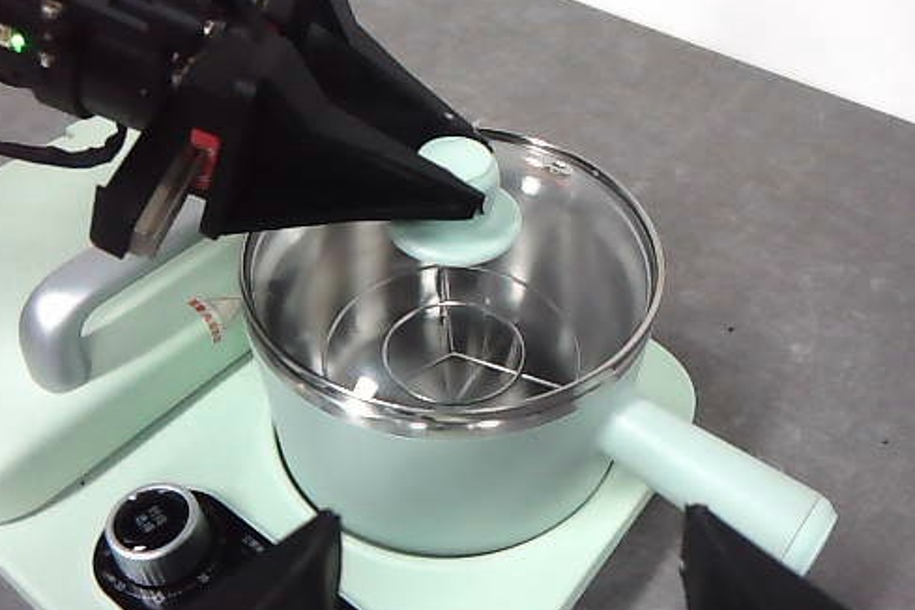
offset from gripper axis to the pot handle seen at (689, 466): right by 6.1 cm, down by 7.6 cm
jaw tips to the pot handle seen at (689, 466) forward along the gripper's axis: 15.1 cm
